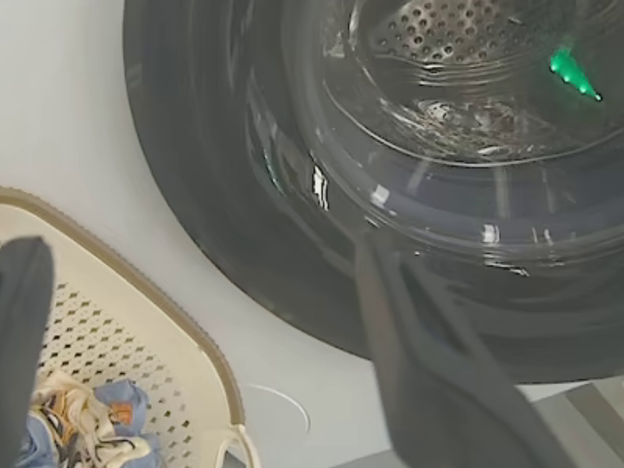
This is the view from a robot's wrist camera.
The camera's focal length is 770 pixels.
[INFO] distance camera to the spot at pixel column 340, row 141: 54 cm.
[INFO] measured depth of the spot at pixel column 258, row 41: 43 cm.
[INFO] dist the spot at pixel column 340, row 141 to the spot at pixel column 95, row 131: 17 cm.
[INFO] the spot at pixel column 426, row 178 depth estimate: 57 cm.
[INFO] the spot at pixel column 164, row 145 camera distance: 47 cm.
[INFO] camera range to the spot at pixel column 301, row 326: 57 cm.
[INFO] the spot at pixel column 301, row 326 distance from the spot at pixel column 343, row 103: 16 cm.
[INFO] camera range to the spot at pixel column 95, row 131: 50 cm.
